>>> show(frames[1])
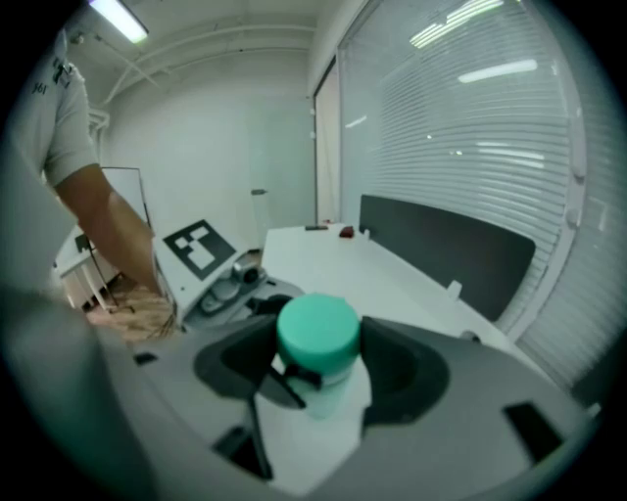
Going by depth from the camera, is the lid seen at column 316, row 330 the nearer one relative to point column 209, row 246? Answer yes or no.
Yes
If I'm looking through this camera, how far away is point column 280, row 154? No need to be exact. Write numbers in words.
Six feet
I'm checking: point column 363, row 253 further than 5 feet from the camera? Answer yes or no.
No
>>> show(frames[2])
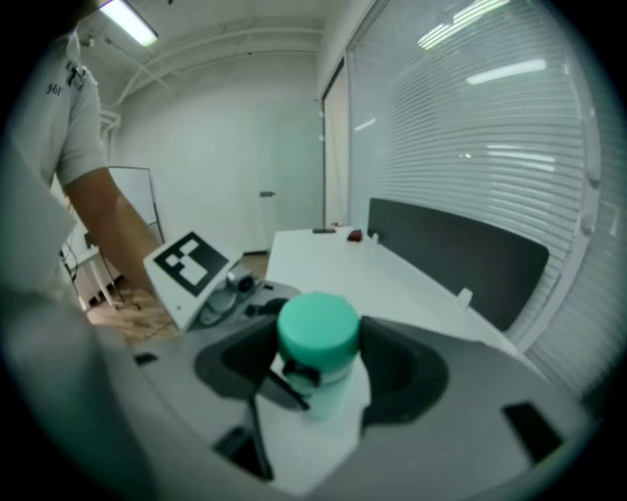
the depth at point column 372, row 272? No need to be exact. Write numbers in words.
Two feet
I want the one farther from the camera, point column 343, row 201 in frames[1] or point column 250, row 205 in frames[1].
Point column 250, row 205 in frames[1]
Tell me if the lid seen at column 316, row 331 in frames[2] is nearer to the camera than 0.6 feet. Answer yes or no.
Yes
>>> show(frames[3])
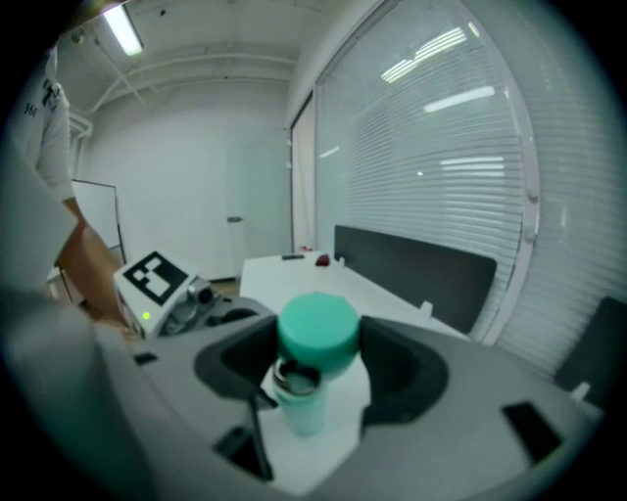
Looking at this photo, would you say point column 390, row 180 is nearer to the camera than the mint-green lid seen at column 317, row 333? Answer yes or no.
No
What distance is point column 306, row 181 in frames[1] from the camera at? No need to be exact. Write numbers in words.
Six feet
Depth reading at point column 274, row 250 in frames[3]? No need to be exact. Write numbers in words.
Seven feet
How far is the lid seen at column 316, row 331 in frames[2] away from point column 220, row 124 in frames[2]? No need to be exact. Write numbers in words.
Nine feet
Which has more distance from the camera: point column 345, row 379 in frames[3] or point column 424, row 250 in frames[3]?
Point column 424, row 250 in frames[3]
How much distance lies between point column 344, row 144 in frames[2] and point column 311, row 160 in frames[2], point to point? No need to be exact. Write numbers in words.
Two feet
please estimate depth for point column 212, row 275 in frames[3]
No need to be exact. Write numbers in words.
Six feet
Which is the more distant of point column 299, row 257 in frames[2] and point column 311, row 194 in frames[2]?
Point column 311, row 194 in frames[2]
